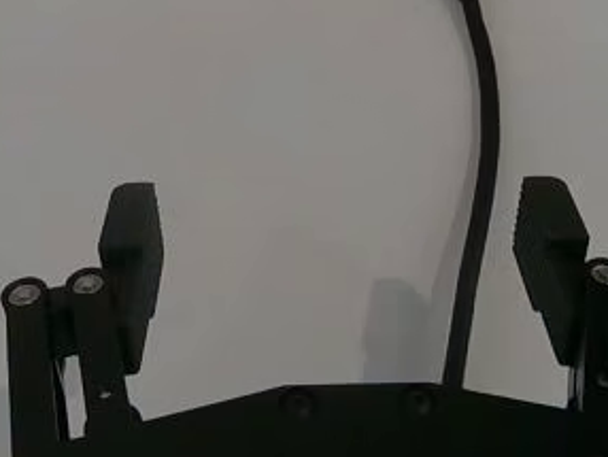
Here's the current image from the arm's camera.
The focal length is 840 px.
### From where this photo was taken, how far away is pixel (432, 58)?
10.3 inches

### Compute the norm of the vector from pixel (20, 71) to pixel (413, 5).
5.0 inches

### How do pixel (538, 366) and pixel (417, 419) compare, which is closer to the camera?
Pixel (417, 419)

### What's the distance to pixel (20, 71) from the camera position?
10.2 inches

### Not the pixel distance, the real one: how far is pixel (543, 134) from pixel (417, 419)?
5.9 inches

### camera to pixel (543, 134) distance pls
9.7 inches

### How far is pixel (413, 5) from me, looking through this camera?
10.6 inches

